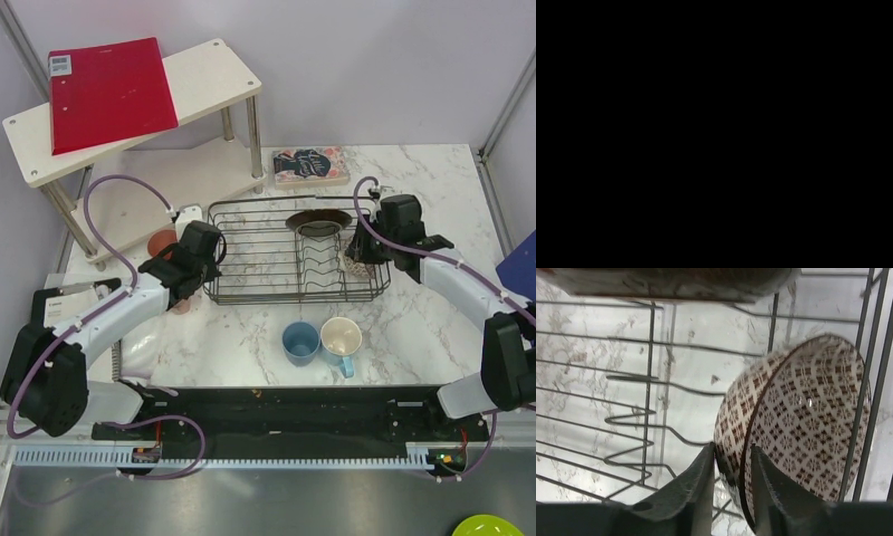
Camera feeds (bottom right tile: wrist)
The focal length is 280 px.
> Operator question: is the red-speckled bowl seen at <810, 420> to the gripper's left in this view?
No.
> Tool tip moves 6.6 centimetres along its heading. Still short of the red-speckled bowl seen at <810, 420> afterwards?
No.
